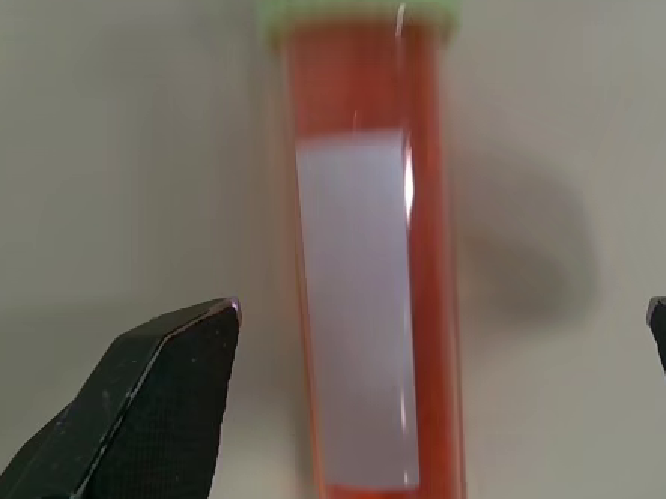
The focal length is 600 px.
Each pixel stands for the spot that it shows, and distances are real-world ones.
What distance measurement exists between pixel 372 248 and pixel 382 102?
0.024 meters

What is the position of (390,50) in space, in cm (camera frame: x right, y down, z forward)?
(0.9, -3.2, 9.7)

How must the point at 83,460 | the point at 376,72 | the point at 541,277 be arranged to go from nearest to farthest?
1. the point at 83,460
2. the point at 376,72
3. the point at 541,277

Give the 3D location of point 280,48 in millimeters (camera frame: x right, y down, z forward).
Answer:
(-9, -35, 106)

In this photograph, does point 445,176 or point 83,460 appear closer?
point 83,460

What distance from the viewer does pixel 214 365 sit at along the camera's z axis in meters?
0.090

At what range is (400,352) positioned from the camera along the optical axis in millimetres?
102

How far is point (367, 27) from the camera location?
0.317 ft

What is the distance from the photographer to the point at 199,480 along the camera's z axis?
0.267ft

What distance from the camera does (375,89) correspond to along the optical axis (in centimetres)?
9.8

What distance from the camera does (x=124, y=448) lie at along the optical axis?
6.4cm

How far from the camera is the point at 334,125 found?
9.9 centimetres

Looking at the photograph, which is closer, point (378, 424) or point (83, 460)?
point (83, 460)

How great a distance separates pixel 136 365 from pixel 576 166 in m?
0.092

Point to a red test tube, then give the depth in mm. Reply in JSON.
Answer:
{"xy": [369, 358], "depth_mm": 102}

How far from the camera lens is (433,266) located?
0.102 meters

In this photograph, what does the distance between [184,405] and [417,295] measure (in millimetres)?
42
